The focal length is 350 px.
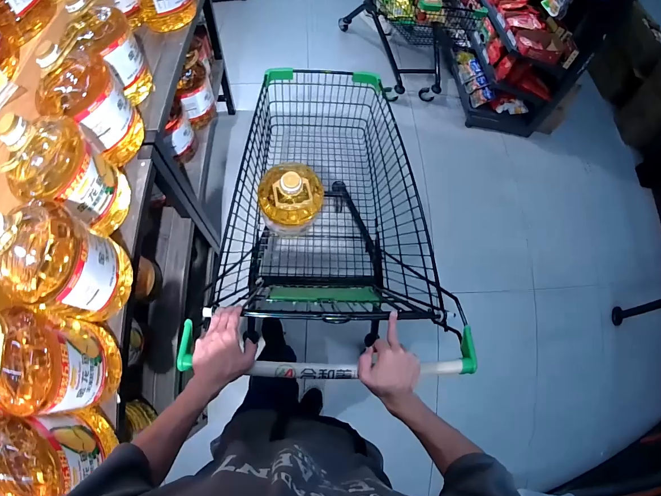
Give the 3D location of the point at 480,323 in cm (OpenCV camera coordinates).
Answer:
(75.5, 37.4, 159.1)

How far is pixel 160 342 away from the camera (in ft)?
3.11

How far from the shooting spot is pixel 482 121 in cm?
187.1

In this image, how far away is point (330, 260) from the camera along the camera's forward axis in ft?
3.76

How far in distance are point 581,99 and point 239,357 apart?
7.733 feet

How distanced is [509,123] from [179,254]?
2.02 metres

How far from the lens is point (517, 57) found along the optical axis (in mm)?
1427

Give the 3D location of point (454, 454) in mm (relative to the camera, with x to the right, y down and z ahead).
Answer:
(194, 300, 423)

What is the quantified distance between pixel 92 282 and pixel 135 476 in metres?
0.32

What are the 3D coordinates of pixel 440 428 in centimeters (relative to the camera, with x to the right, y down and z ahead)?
(17.4, 26.9, 45.8)

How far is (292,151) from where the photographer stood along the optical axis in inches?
46.55

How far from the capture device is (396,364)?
52.9 cm

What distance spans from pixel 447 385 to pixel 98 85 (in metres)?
1.72

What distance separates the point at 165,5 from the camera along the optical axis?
747 mm

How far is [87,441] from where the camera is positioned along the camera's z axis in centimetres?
41.6

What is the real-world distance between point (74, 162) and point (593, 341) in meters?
2.52

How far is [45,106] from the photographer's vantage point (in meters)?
0.45
